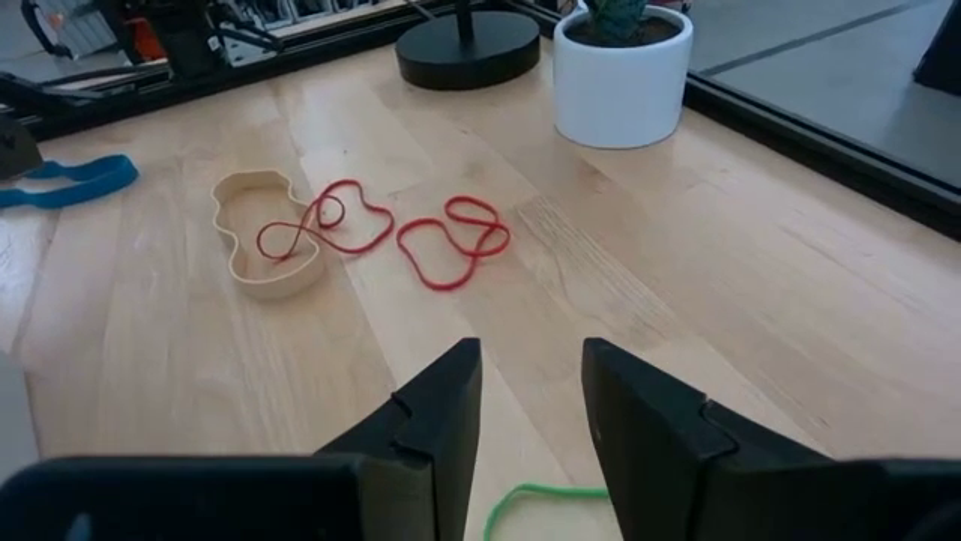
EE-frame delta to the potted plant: right by 0.09 m / up by 0.09 m / forward by 0.28 m
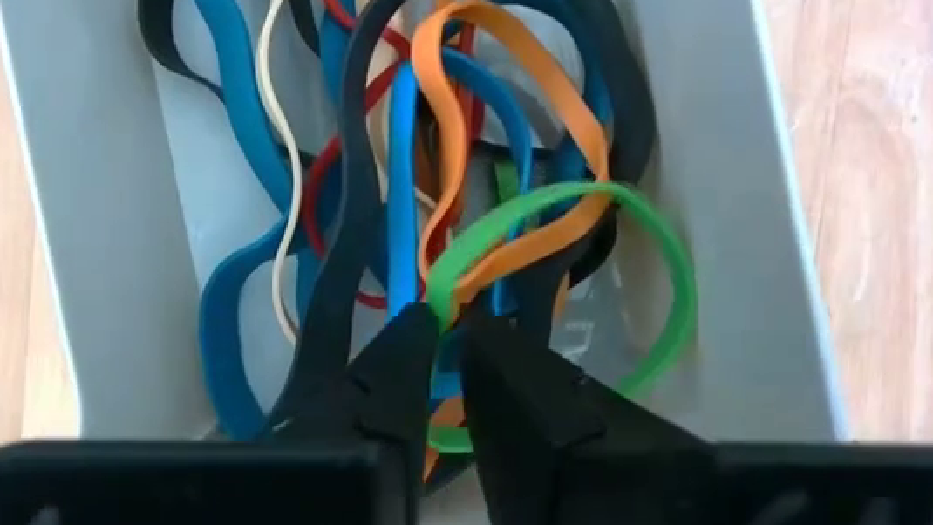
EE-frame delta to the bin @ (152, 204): left by 0.08 m / up by 0.01 m / forward by 0.06 m
